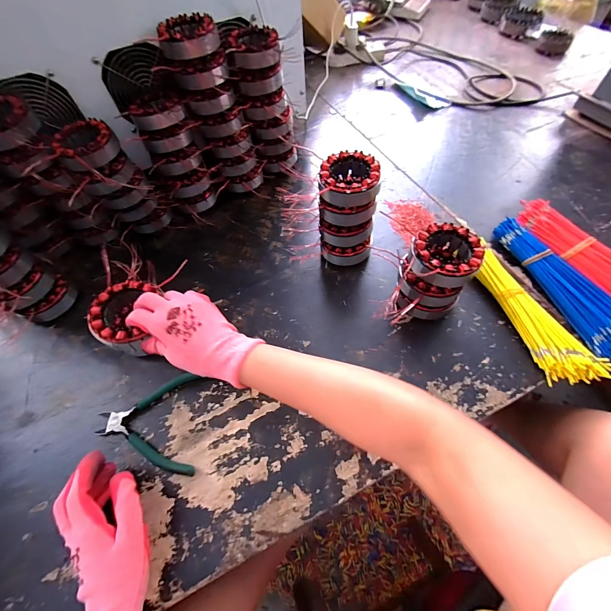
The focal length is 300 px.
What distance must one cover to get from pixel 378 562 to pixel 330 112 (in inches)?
44.36

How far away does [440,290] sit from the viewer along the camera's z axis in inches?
15.20

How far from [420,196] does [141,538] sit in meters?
0.655

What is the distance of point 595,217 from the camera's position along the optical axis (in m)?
0.526

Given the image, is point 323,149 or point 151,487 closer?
point 151,487

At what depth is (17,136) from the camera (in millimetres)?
387

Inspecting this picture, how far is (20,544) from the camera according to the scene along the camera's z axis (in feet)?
1.085

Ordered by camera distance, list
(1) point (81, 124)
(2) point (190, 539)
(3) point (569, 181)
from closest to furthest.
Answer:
(2) point (190, 539), (1) point (81, 124), (3) point (569, 181)

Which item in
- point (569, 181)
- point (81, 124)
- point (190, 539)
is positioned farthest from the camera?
point (569, 181)

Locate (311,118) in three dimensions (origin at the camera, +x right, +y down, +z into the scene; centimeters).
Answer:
(1.5, -47.3, 75.4)

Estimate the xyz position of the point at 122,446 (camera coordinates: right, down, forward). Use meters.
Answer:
(-0.237, 0.183, 0.388)

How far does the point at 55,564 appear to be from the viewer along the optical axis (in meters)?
0.323

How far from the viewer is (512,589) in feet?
0.568

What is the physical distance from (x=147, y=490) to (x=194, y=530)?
75 mm

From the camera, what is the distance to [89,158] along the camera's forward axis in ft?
1.398

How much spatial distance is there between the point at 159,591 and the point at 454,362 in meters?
0.427

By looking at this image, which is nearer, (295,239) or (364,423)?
(364,423)

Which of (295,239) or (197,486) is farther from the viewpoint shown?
(295,239)

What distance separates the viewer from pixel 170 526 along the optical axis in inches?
13.17

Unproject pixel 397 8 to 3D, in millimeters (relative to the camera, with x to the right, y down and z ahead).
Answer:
(308, -997, 1005)

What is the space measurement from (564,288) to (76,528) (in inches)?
25.92

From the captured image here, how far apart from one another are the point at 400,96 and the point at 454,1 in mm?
692

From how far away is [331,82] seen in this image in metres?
0.836
